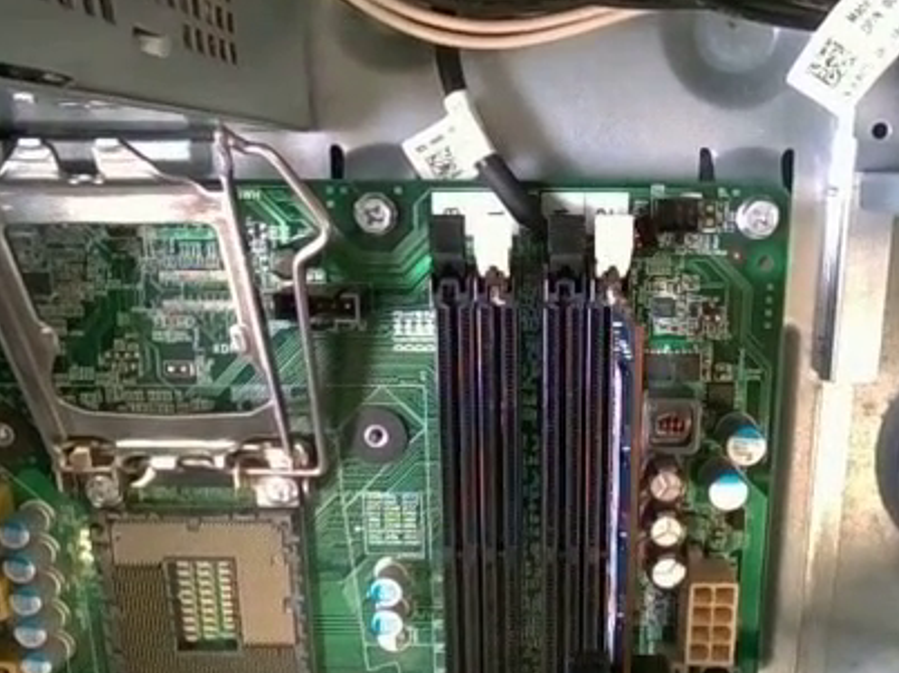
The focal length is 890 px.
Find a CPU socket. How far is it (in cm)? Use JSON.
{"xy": [197, 593], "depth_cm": 18.5}
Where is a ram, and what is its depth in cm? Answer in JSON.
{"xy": [627, 513], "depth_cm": 17.2}
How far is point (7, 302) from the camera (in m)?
0.150
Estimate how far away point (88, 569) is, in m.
0.183
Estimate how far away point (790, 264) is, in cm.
17.9
